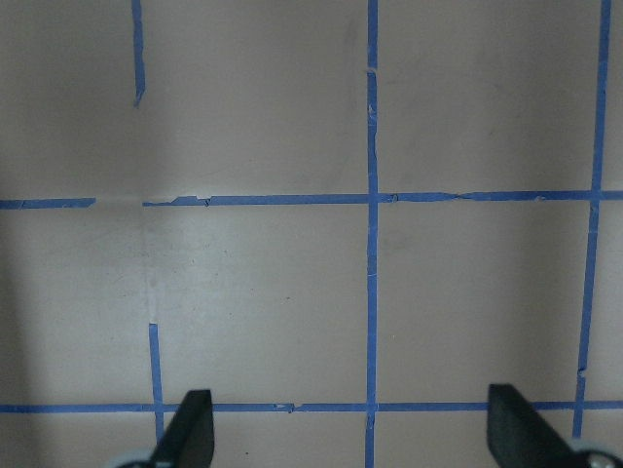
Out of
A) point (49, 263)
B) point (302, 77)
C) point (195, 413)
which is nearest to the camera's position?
point (195, 413)

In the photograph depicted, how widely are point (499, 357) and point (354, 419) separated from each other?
0.585ft

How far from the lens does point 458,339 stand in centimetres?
50.3

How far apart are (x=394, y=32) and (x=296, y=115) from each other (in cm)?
12.8

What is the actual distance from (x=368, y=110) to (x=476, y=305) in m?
0.241

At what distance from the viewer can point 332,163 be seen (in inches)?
18.75

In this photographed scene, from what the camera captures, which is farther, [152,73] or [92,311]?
[92,311]

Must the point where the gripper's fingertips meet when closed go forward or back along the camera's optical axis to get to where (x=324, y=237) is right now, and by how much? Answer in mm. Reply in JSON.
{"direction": "forward", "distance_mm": 328}

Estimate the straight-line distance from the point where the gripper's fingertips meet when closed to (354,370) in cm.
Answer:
36.4

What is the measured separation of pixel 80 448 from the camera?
0.528 metres

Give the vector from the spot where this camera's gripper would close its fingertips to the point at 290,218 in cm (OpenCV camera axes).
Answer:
(-3.6, -7.5, 32.5)

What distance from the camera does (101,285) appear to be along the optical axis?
500 mm

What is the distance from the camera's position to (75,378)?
516mm

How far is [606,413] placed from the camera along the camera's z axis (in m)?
0.515

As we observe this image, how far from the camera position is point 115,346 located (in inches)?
20.06

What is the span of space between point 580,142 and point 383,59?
0.732ft

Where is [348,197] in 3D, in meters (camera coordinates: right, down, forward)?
(0.038, -0.040, 0.481)

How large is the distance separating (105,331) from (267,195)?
0.782 ft

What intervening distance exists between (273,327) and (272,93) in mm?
251

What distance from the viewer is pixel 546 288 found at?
49.3cm

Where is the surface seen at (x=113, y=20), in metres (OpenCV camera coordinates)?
(-0.203, -0.218, 0.459)

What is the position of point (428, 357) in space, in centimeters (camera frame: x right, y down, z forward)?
(13.0, 13.6, 50.7)

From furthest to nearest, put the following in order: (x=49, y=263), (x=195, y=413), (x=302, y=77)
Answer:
1. (x=49, y=263)
2. (x=302, y=77)
3. (x=195, y=413)

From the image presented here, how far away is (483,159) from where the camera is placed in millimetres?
473

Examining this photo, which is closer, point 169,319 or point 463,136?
point 463,136

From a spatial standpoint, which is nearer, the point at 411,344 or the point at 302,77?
the point at 302,77

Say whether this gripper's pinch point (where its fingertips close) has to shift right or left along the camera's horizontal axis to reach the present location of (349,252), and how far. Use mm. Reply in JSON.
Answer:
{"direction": "right", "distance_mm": 28}
